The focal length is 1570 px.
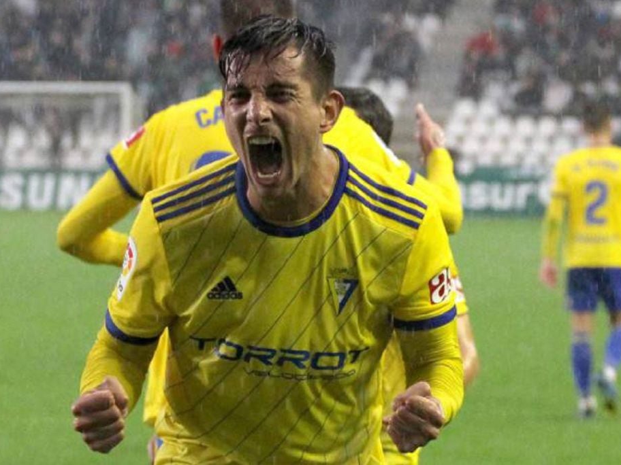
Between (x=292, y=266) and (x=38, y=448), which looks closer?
(x=292, y=266)

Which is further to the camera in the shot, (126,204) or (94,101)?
(94,101)

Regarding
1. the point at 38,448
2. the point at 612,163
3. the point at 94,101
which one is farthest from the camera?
the point at 94,101

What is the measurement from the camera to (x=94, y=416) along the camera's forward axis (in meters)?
3.35

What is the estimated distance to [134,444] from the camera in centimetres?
891

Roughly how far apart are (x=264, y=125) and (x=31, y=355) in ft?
30.9

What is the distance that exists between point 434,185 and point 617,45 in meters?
28.2

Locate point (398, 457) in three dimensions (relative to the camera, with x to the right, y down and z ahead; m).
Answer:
(0.26, 0.67, 4.67)

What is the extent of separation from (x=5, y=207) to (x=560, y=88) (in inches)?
450

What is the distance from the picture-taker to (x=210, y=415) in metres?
3.85

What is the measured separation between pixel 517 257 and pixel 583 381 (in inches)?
449

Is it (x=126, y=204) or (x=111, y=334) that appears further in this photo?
(x=126, y=204)

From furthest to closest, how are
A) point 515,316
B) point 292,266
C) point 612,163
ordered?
point 515,316
point 612,163
point 292,266

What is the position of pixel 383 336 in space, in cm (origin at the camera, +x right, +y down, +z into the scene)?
(18, 25, 379)

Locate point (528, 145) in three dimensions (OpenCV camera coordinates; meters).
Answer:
(4.31, -1.73, 30.98)

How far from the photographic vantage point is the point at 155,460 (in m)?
4.06

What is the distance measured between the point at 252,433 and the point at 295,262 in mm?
483

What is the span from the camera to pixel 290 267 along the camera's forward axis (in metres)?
3.62

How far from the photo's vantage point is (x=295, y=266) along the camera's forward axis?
11.9 ft

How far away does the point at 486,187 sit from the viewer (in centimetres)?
2794

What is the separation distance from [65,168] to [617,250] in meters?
18.6

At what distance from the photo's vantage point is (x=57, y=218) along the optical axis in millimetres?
26674

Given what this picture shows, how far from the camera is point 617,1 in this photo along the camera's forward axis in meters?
33.6
